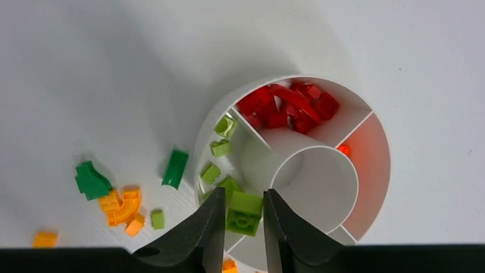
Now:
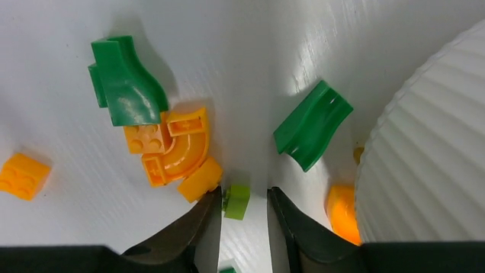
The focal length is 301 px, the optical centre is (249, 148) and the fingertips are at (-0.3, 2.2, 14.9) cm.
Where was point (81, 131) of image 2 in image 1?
[73, 209]
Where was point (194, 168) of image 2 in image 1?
[131, 218]
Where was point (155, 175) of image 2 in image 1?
[111, 221]
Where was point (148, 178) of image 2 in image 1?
[107, 223]
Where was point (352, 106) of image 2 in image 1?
[188, 154]
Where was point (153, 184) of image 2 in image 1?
[110, 225]
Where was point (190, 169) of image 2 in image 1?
[129, 218]
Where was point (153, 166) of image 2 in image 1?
[111, 216]
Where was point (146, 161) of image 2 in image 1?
[108, 214]
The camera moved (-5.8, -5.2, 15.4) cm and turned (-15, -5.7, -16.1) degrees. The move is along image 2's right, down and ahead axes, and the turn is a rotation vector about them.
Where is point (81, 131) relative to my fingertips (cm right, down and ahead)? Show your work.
Match in image 1: (73, 209)
Lens distortion: small
Without the rotation = (73, 209) rotated by (15, 5.7, 16.1) degrees = (112, 85)
Parallax in y = 85 - 131 = -46 px
Pixels from centre = 85 - 148 = -63 px
Depth = (focal length * move down - pixels from centre * move ahead) / parallax = (301 * (-5.2) - (-63) * 15.4) / (-46) = (-1565.2 - (-970.2)) / (-46) = -595 / (-46) = 12.9 cm
Right of the camera = (x - centre x) * depth / focal length = (81 - 249) * 12.9 / 301 = -7.2 cm
Down from the camera = (y - centre y) * depth / focal length = (131 - 148) * 12.9 / 301 = -0.7 cm
From the fingertips = (right, down, depth) - fingertips = (-7.2, -0.7, 12.9) - (-0.3, 2.2, 14.9) = (-6.9, -2.9, -2.0) cm
Is that point where the fingertips would close? no
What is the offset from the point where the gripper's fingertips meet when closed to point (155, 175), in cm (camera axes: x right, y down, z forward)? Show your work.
Match in image 1: (111, 221)
Lens distortion: small
Without the rotation = (111, 221) rotated by (15, 5.7, 16.1) degrees = (144, 106)
Parallax in y = 106 - 175 = -69 px
Pixels from centre = 106 - 148 = -42 px
Depth = (focal length * move down - pixels from centre * move ahead) / parallax = (301 * (-5.2) - (-42) * 15.4) / (-69) = (-1565.2 - (-646.8)) / (-69) = -918.4 / (-69) = 13.3 cm
Right of the camera = (x - centre x) * depth / focal length = (155 - 249) * 13.3 / 301 = -4.2 cm
Down from the camera = (y - centre y) * depth / focal length = (175 - 148) * 13.3 / 301 = 1.2 cm
From the fingertips = (right, down, depth) - fingertips = (-4.2, 1.2, 13.3) - (-0.3, 2.2, 14.9) = (-3.9, -1.0, -1.6) cm
Is that point where the fingertips would close? maybe
